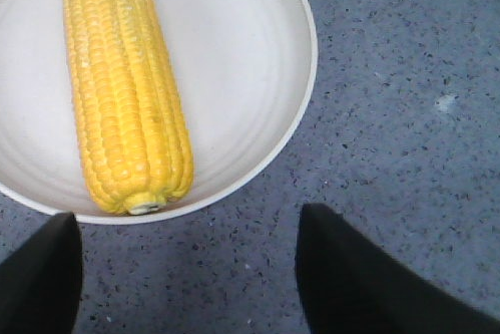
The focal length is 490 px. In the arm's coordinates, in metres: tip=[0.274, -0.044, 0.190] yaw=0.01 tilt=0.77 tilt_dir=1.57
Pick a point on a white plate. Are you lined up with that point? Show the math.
White plate: pixel (235, 16)
Spot straight below the gripper: (180, 275)
Gap right in the picture ≈ 0.030 m
Gap up in the picture ≈ 0.143 m
Picture right, in the arm's axes = (cos(yaw), sin(yaw)) = (cos(0.01), sin(0.01)) = (1.000, 0.010)
Picture up, in the arm's axes = (-sin(yaw), cos(yaw)) = (-0.010, 1.000)
Move = gap right * picture right + gap up * picture up = 0.030 * (1.000, 0.010) + 0.143 * (-0.010, 1.000) = (0.029, 0.143) m
New position = tip + move = (0.274, -0.044) + (0.029, 0.143) = (0.303, 0.099) m
Distance to move = sqrt(0.029^2 + 0.143^2) = 0.146 m
Lined up (within 0.02 m)? 0.146 >= 0.02, so no
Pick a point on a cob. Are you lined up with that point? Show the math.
Cob: pixel (135, 154)
Spot straight below the gripper: (180, 275)
Gap right in the picture ≈ -0.020 m
Gap up in the picture ≈ 0.043 m
Picture right, in the arm's axes = (cos(yaw), sin(yaw)) = (cos(0.01), sin(0.01)) = (1.000, 0.010)
Picture up, in the arm's axes = (-sin(yaw), cos(yaw)) = (-0.010, 1.000)
Move = gap right * picture right + gap up * picture up = -0.020 * (1.000, 0.010) + 0.043 * (-0.010, 1.000) = (-0.020, 0.043) m
New position = tip + move = (0.274, -0.044) + (-0.020, 0.043) = (0.254, -0.001) m
Distance to move = sqrt((-0.020)^2 + 0.043^2) = 0.047 m
Lined up (within 0.02 m)? 0.047 >= 0.02, so no
